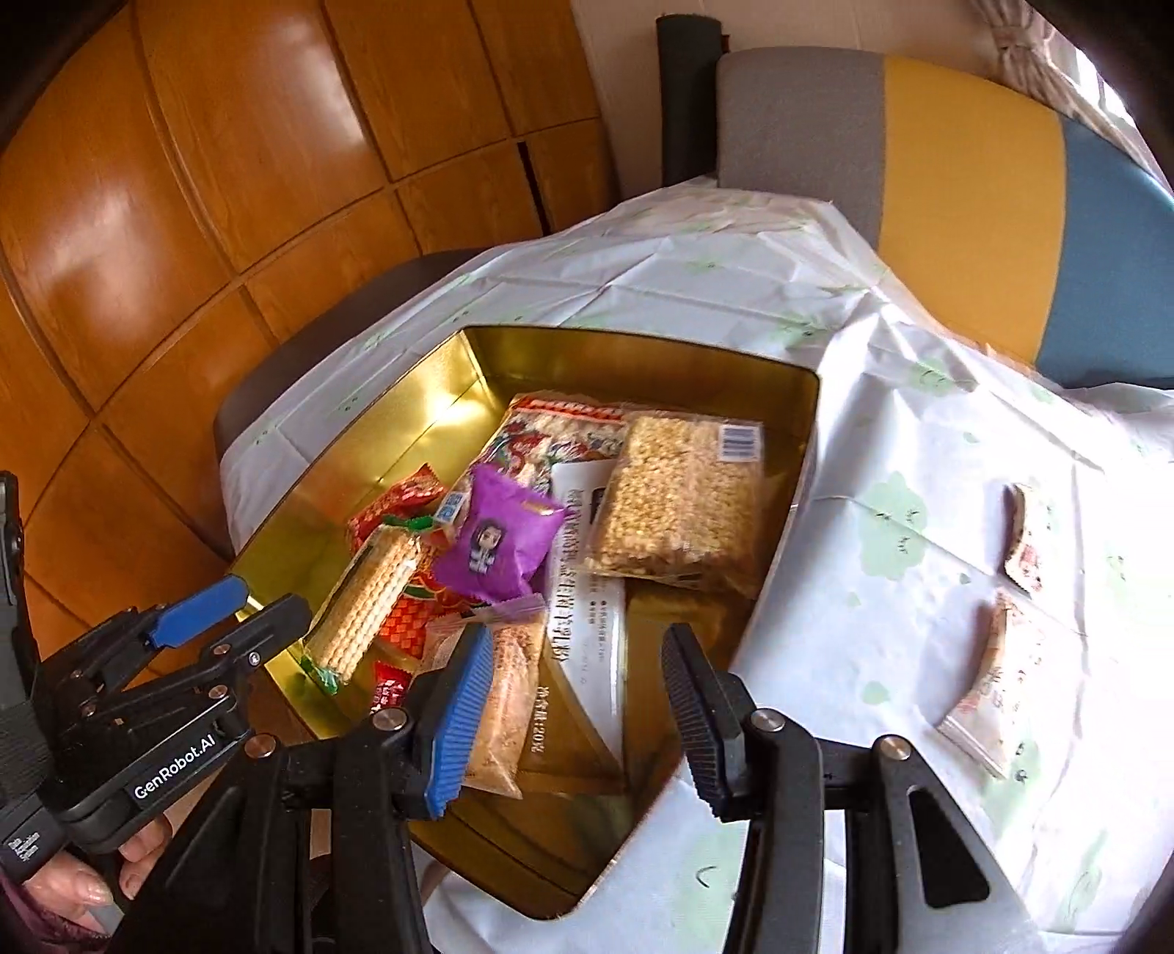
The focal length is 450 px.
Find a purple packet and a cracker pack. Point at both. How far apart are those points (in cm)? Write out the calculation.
Purple packet: at (500, 544), depth ≈ 19.9 cm
Cracker pack: at (367, 595), depth ≈ 21.0 cm
Difference in the image plane ≈ 7.8 cm
Depth difference = 21.0 - 19.9 = 1.1 cm
Distance = √(difference in the image plane² + depth difference²) = √(7.8² + 1.1²) = 7.9 cm
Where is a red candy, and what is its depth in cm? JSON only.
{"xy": [397, 500], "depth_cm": 27.2}
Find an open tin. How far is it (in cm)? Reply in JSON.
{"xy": [470, 368], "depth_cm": 35.5}
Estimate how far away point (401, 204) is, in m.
0.763
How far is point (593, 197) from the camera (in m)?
1.134
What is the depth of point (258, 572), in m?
0.244
